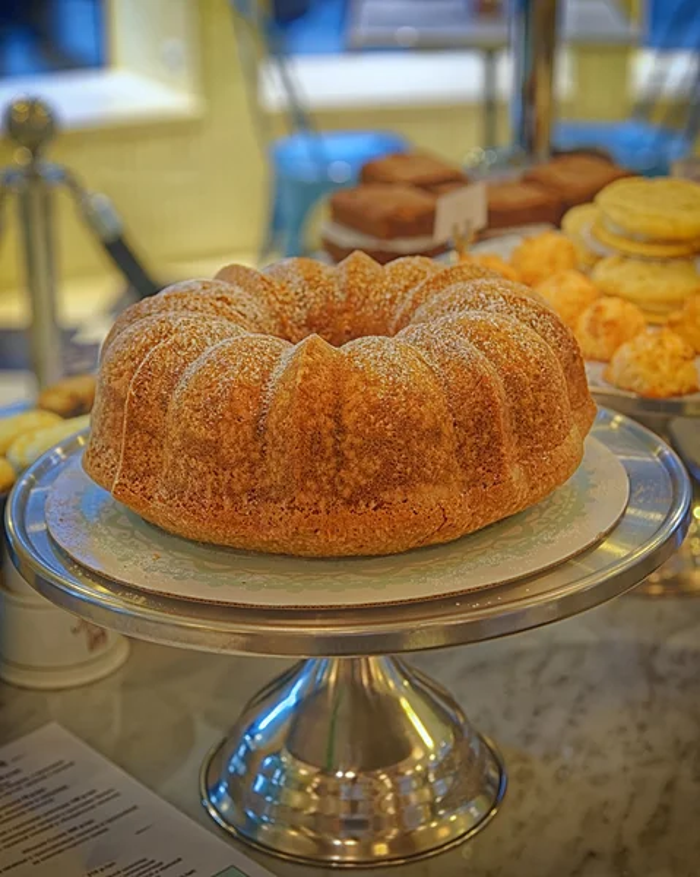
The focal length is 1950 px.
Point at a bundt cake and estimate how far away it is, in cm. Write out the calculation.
Location: (338, 407)
Edge pixels: (92, 415), (588, 393)
Size in pixels = √((588 - 92)² + (415 - 393)²) = 496 px
Real size ≈ 22.9 cm
Depth = focal length · real size / size in pixels = 1950 · 22.9 / 496 = 90.0 cm
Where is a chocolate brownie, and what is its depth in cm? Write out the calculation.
Location: (576, 177)
Edge pixels: (523, 179), (630, 174)
Size in pixels = √((630 - 523)² + (179 - 174)²) = 107 px
Real size ≈ 8.6 cm
Depth = focal length · real size / size in pixels = 1950 · 8.6 / 107 = 156.7 cm
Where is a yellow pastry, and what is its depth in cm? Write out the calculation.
Location: (43, 440)
Edge pixels: (9, 459), (88, 415)
Size in pixels = √((88 - 9)² + (459 - 415)²) = 90 px
Real size ≈ 5.0 cm
Depth = focal length · real size / size in pixels = 1950 · 5.0 / 90 = 108.3 cm
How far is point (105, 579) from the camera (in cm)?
87.0
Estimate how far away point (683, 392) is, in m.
1.099
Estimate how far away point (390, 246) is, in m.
1.507
